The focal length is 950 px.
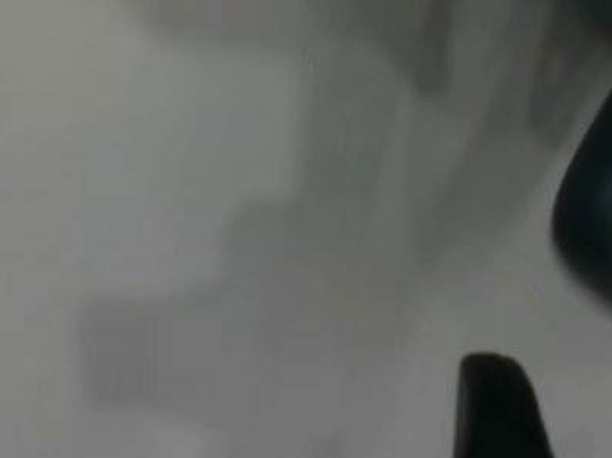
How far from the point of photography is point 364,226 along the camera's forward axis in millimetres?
213

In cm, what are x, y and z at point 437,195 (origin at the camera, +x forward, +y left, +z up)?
(21.1, -2.9, 0.7)

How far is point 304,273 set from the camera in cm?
21.7

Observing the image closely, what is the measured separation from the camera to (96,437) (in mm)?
230

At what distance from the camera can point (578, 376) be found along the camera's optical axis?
8.76 inches

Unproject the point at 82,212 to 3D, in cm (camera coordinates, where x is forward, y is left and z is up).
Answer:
(21.4, 5.0, 0.4)

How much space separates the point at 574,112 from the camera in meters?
0.205

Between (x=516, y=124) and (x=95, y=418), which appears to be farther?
(x=95, y=418)

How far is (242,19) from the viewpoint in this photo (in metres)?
0.201

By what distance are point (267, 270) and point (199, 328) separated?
2.1 centimetres

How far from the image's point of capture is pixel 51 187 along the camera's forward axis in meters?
0.213

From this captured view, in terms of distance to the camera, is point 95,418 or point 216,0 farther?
point 95,418

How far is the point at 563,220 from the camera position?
212mm

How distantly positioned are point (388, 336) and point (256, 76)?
0.067 m

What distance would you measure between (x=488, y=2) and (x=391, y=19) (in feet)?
0.068

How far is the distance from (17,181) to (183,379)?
2.33 inches

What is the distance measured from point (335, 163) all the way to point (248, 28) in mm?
35

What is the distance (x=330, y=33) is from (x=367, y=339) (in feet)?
0.233

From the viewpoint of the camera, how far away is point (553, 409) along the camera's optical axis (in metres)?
0.225

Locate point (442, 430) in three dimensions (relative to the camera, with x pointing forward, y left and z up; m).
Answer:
(0.105, -0.015, -0.022)
